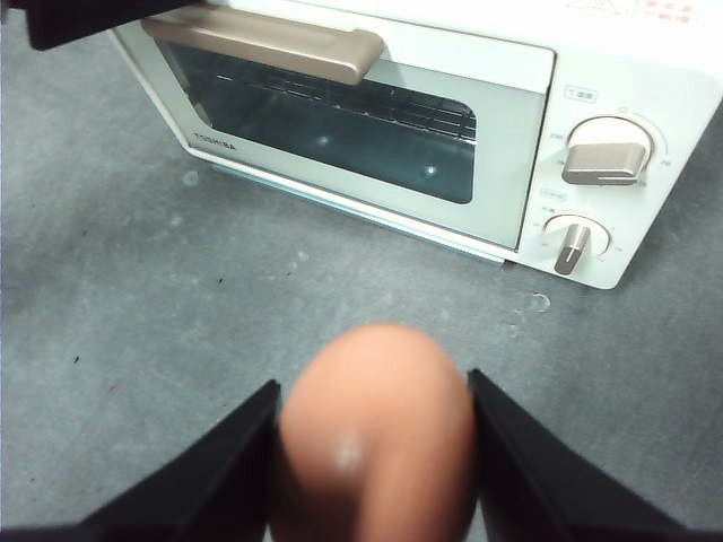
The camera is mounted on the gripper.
Input: If I'm looking through this camera, how far away is the reddish-brown egg near (x=375, y=436)? In centimeters, please. Round it. Write numbers in words.
Output: Nine centimetres.
Input: What's the as-the-crow-flies distance from pixel (x=586, y=267) to the reddish-brown egg near (x=375, y=436)? In centimeters, please. Round it. Write numbers in words.
Output: Twenty-seven centimetres.
Input: Compute the depth of pixel (x=586, y=267) in camera coordinates. In centimeters, please. Round it. Write numbers in words.
Output: Thirty-two centimetres.
Input: For this image, is pixel (x=113, y=197) less than 100 centimetres away from the camera?
Output: Yes.
